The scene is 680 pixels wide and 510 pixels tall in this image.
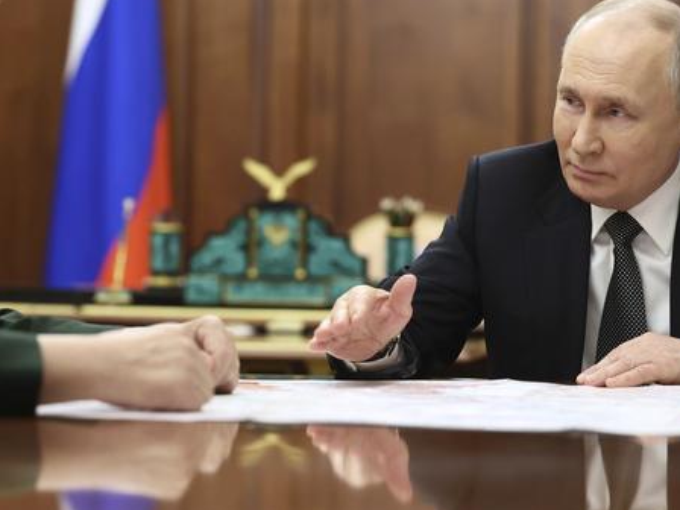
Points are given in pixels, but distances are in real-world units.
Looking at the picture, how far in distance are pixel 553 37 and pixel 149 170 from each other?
6.70 feet

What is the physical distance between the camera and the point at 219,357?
1.81 m

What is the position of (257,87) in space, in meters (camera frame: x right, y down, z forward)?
(-0.41, -0.83, 7.01)

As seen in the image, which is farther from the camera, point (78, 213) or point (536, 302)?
point (78, 213)

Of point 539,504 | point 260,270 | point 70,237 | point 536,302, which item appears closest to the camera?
point 539,504

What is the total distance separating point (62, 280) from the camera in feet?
21.2

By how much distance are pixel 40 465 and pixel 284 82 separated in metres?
5.90

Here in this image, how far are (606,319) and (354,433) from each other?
1115 millimetres

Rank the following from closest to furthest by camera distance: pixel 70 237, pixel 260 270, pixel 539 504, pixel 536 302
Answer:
pixel 539 504 < pixel 536 302 < pixel 260 270 < pixel 70 237

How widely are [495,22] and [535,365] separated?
15.2ft

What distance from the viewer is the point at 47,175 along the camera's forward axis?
6.90 meters

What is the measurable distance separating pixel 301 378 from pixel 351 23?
4959 millimetres

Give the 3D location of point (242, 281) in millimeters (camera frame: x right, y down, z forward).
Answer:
(-345, 94, 4995)

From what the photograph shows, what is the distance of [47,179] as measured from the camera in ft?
22.6

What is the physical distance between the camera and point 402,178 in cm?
702

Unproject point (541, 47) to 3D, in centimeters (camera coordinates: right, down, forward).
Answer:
(97, -100, 688)

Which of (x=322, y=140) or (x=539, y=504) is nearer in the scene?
(x=539, y=504)

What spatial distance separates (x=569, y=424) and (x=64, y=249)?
5267 millimetres

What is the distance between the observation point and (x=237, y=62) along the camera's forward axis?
6.96 metres

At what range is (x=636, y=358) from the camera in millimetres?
2066

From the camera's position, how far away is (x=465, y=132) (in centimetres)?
696

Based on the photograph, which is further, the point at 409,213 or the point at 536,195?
the point at 409,213

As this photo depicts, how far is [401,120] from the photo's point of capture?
701cm
